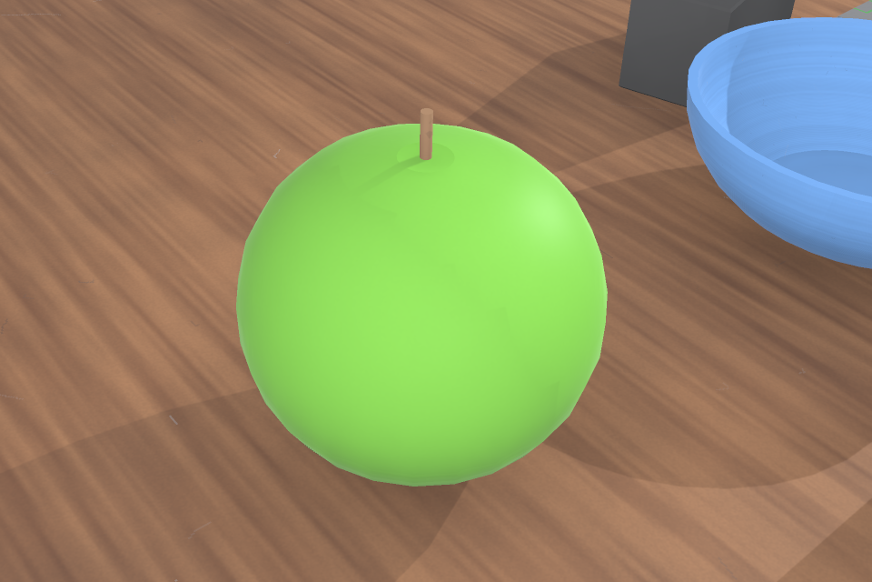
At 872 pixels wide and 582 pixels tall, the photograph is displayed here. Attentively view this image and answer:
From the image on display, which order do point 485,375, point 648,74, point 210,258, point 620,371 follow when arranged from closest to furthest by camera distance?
point 485,375 → point 620,371 → point 210,258 → point 648,74

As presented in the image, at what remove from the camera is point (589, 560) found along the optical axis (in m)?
0.227

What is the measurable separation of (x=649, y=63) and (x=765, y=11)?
51 mm

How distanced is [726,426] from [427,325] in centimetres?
10.0

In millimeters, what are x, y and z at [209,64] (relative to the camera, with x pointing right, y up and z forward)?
(-86, 86, 403)

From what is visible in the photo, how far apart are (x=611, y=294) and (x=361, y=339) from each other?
0.120 metres

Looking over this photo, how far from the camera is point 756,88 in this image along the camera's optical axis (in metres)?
0.354

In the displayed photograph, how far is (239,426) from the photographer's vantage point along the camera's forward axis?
255 mm

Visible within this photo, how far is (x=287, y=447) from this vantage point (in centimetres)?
25.0

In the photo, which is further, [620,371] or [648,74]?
[648,74]

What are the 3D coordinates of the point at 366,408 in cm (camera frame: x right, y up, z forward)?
(-1.3, -2.2, 20.1)

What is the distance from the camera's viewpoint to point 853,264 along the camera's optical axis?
11.63 inches

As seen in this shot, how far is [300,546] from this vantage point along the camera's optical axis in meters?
0.228

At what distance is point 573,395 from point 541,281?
0.096 ft

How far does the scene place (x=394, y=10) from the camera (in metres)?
0.445

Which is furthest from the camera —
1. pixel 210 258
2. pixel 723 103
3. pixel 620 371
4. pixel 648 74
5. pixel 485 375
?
pixel 648 74

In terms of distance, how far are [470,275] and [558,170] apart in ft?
0.527

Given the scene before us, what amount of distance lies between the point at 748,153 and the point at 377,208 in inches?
5.02

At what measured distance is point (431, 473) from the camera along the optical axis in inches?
8.44

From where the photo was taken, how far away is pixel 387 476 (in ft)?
0.716

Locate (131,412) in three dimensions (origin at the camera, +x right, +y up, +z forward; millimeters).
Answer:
(-74, -29, 258)

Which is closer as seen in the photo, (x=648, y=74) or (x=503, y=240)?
(x=503, y=240)

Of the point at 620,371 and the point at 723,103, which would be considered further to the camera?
the point at 723,103
